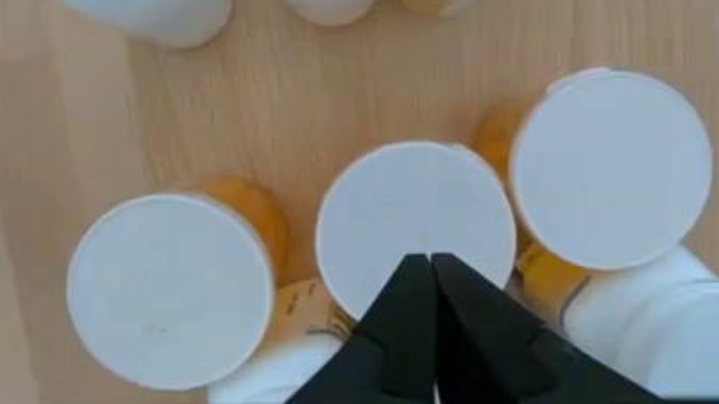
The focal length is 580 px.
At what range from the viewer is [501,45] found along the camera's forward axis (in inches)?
7.29

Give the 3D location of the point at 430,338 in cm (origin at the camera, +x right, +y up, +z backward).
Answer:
(0.9, -1.7, -7.3)

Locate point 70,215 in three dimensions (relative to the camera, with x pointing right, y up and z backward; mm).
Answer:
(-166, -8, -342)

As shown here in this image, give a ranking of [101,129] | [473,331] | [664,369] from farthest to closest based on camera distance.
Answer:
1. [101,129]
2. [664,369]
3. [473,331]

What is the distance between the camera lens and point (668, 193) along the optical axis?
128 millimetres

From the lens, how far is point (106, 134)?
0.34 meters

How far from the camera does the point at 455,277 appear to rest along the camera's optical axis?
0.311 feet

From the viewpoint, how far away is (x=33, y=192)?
0.34 meters

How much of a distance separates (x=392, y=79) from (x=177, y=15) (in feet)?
0.23

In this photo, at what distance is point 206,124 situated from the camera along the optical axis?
190 millimetres

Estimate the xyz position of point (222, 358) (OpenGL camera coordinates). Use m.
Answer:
(-0.031, -0.036, -0.135)

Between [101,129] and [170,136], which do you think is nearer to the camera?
[170,136]

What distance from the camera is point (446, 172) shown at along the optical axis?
127mm

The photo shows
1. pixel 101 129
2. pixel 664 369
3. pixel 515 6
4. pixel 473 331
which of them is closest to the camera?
pixel 473 331

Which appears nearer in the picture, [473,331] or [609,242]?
[473,331]

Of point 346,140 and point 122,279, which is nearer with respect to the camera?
point 122,279

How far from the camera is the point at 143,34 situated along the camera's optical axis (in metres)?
0.16

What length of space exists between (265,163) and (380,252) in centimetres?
7.6

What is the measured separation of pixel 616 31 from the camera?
0.604 ft

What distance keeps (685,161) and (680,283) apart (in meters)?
0.03

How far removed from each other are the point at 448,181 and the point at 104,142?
0.27 metres

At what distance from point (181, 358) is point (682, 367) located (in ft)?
0.36

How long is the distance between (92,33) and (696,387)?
330 millimetres
